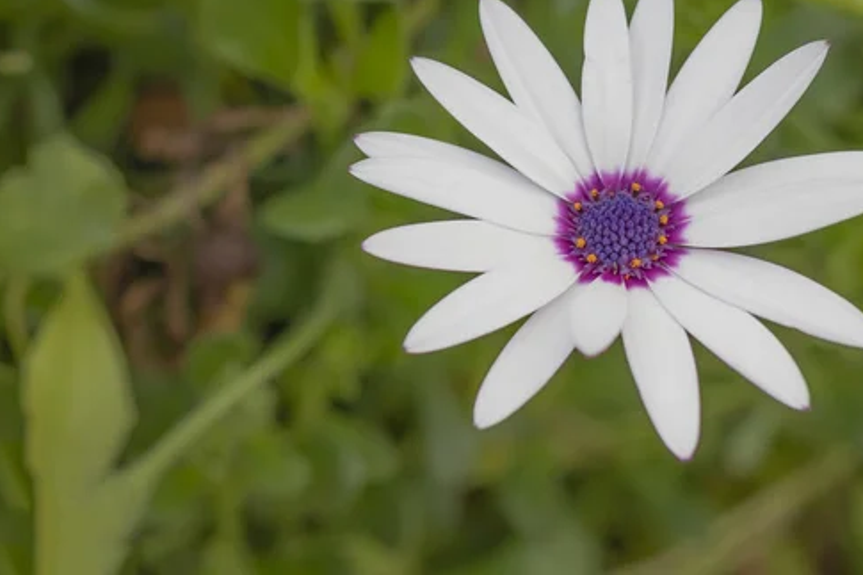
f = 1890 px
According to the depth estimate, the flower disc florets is two hundred sixteen millimetres from the camera.
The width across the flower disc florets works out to fifteen millimetres.
